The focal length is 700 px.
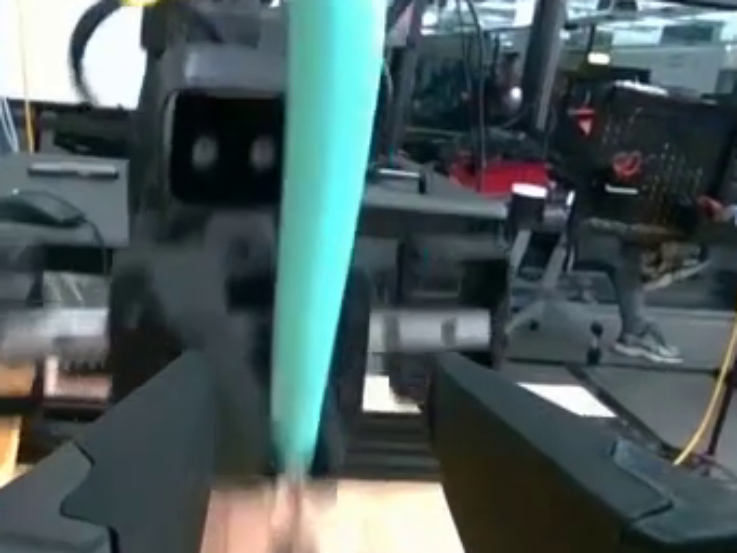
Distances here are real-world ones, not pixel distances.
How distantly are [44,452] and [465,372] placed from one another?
1.512 feet

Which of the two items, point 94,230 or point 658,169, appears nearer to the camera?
point 94,230

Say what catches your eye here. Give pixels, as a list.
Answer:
- teal handle [318,150]

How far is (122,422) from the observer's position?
0.08 meters

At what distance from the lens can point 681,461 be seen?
2286mm

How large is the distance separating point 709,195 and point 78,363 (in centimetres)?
233.5

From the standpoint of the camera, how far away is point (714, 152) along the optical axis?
2205 mm

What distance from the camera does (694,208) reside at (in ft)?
7.38

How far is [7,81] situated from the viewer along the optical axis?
100.55 inches

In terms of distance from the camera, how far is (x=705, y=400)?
115.41 inches

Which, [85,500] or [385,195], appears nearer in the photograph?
[85,500]

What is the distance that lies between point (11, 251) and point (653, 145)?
85.12 inches

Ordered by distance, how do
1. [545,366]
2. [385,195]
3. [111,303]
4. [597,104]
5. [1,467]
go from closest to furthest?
[111,303]
[1,467]
[385,195]
[597,104]
[545,366]

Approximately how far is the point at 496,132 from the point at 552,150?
0.27m

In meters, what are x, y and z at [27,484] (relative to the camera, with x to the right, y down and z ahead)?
(-0.031, 0.019, 0.061)

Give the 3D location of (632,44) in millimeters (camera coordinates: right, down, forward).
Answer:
(1343, -1207, 3825)

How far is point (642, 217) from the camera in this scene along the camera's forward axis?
2.20 meters

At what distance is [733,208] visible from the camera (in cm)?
234.2
